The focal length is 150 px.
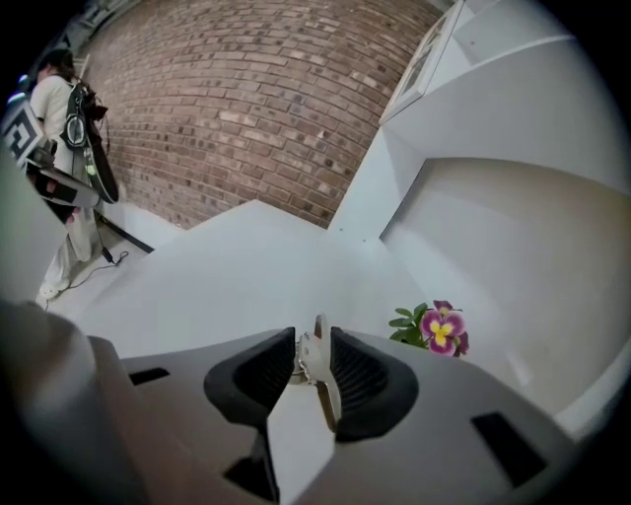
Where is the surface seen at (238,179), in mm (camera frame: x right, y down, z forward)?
(-395, -404, 679)

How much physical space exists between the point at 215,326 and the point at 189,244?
19.3 centimetres

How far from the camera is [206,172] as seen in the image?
0.651 m

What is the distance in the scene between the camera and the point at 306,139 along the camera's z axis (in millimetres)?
587

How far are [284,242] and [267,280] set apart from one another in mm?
172

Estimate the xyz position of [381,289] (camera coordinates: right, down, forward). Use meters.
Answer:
(0.196, 0.097, 0.407)

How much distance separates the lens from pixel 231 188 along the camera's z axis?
2.309 ft

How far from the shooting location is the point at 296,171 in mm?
664

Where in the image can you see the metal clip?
(321, 380)

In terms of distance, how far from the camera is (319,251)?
0.464 metres

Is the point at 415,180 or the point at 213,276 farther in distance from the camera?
the point at 415,180

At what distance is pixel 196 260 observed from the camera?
22.6 centimetres

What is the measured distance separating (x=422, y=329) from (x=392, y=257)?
0.442 meters

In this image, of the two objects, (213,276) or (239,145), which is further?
(239,145)

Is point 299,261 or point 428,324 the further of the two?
point 299,261

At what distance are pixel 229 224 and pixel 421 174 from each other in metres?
0.800

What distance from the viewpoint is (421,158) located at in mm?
479

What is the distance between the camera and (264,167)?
65.3 cm
